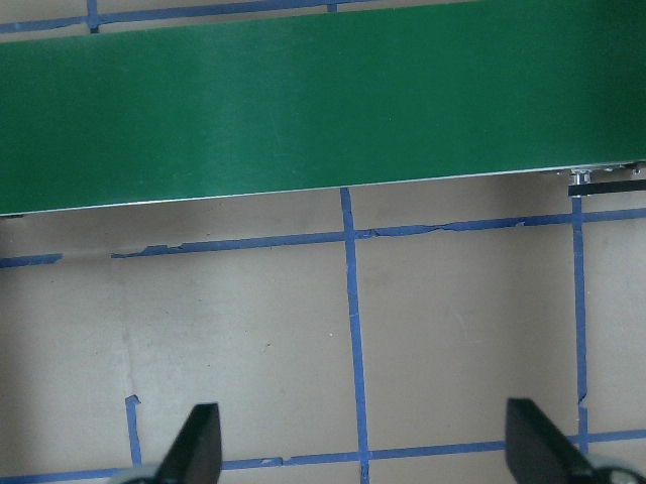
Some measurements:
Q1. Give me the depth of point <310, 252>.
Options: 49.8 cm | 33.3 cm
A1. 49.8 cm

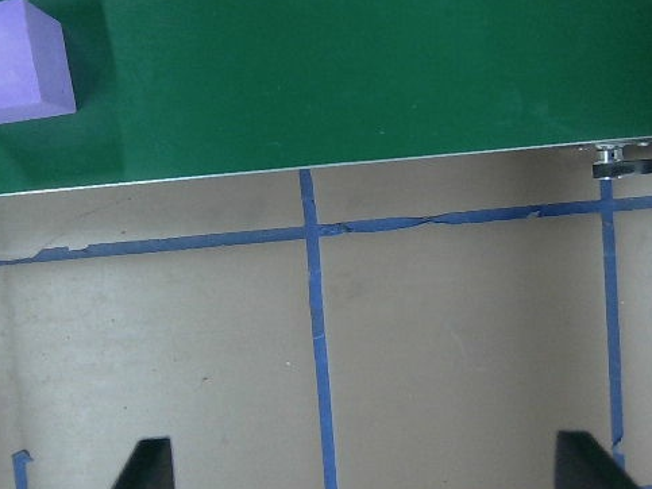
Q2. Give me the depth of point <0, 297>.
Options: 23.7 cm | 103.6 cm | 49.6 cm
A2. 49.6 cm

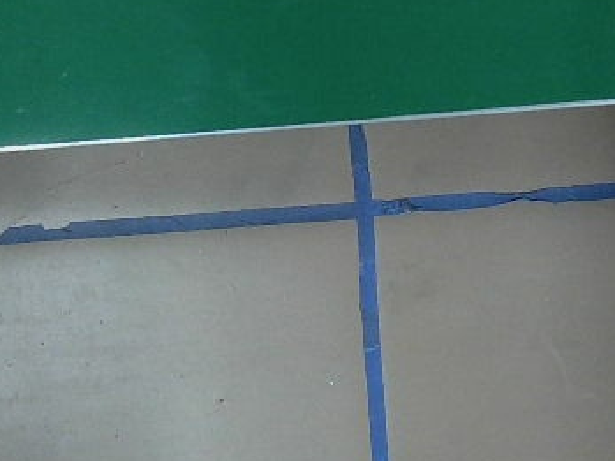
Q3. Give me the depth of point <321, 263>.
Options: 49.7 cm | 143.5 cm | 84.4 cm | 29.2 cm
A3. 49.7 cm

